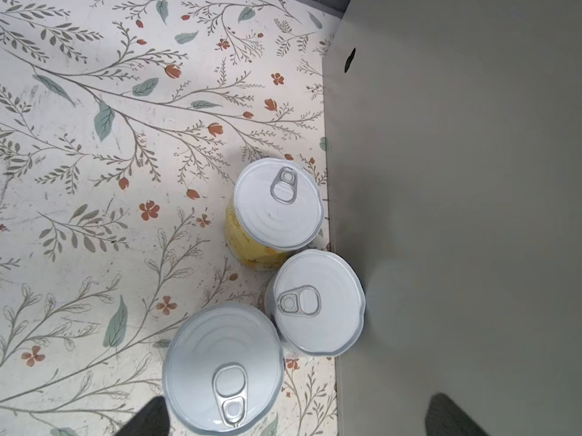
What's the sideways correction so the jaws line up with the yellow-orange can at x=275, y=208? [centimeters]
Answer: Approximately 1.5 cm to the left.
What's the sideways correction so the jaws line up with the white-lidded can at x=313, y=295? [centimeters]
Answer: Approximately 1.4 cm to the right.
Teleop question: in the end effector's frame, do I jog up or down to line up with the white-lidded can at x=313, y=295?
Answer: The gripper should go down.
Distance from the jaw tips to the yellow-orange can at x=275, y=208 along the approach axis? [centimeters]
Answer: Approx. 16.0 cm.
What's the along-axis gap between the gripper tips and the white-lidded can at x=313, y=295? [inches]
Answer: I'd say 4.8 in.
